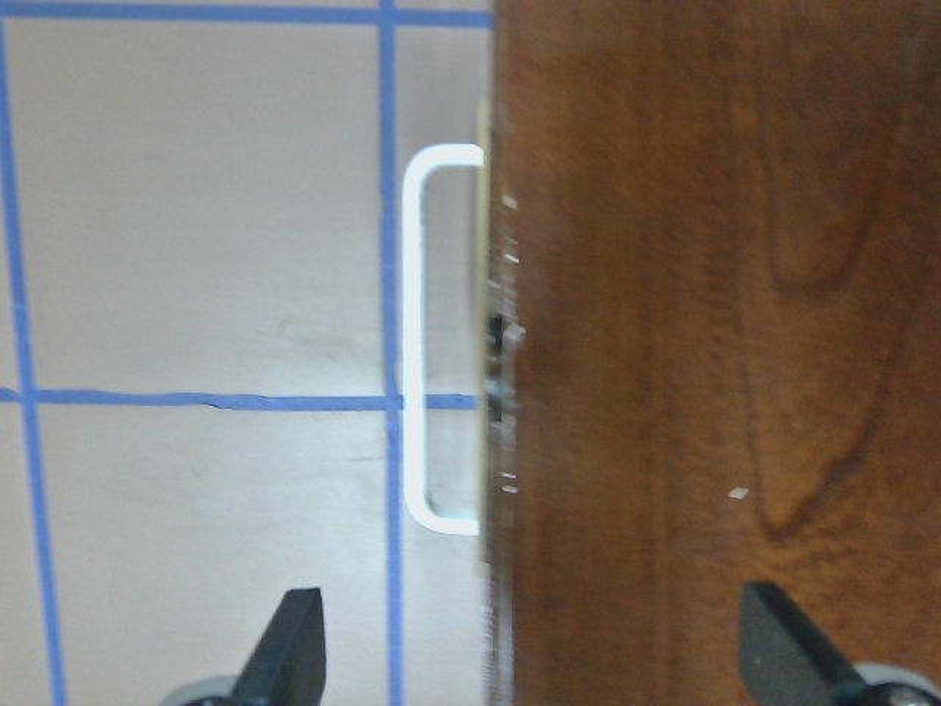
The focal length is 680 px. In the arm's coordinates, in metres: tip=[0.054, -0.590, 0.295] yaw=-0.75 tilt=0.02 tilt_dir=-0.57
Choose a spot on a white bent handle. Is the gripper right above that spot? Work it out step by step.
White bent handle: at (433, 158)
Going straight down, the gripper lands at: (505, 488)
Offset right in the picture ≈ -0.031 m
Offset up in the picture ≈ 0.153 m
Picture right, in the arm's axes = (cos(yaw), sin(yaw)) = (cos(-0.75), sin(-0.75)) = (0.732, -0.682)
Picture up, in the arm's axes = (-sin(yaw), cos(yaw)) = (0.682, 0.732)
Move = offset right × picture right + offset up × picture up = -0.031 × (0.732, -0.682) + 0.153 × (0.682, 0.732) = (0.082, 0.133) m
Target = tip + move = (0.054, -0.590) + (0.082, 0.133) = (0.136, -0.457) m
Distance to move = √(0.082² + 0.133²) = 0.156 m
Lined up (within 0.02 m)? 0.156 ≥ 0.02, so no
